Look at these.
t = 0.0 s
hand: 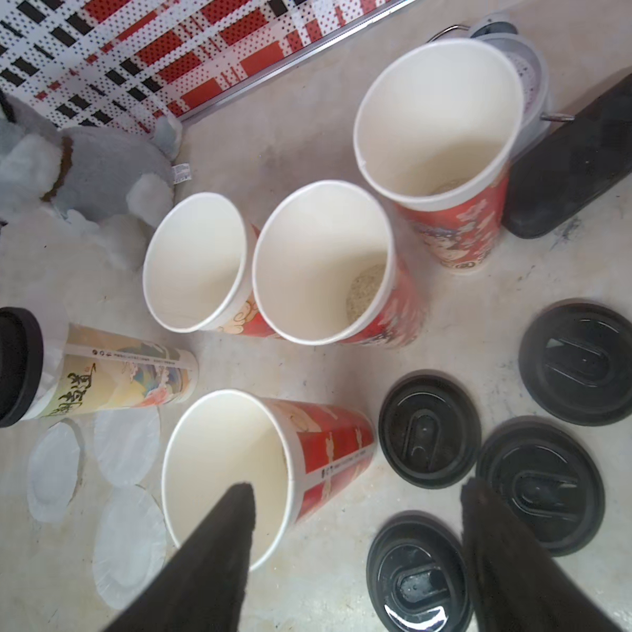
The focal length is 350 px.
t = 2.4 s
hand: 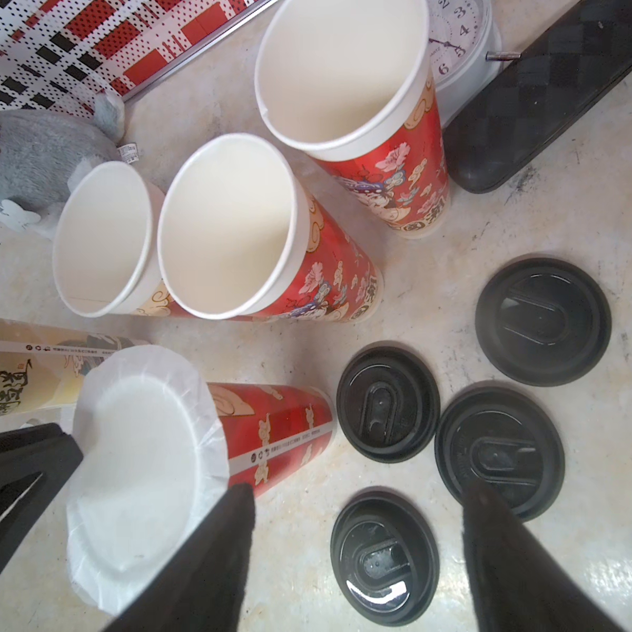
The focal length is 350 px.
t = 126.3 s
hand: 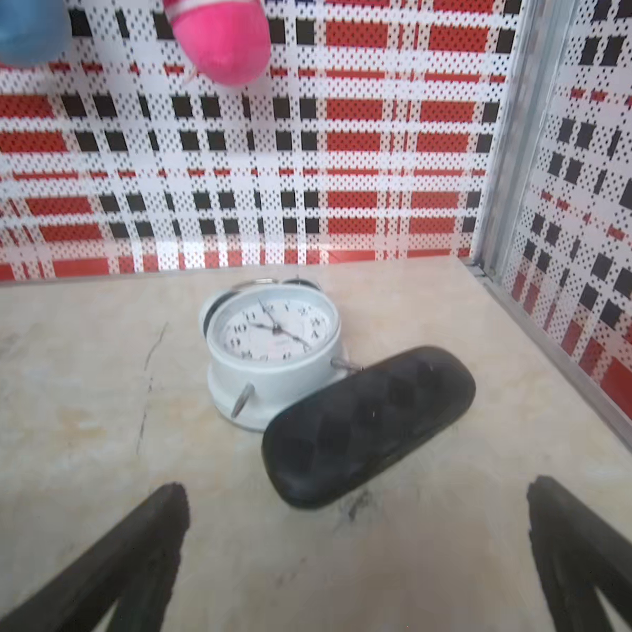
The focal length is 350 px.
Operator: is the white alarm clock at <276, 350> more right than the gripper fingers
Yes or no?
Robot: No
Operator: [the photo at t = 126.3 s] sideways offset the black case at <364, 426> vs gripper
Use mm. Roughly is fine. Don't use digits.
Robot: Right by six millimetres
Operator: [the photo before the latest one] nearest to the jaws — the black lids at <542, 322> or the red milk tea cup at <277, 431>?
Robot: The red milk tea cup
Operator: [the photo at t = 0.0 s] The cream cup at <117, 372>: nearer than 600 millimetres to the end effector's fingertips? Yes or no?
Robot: Yes
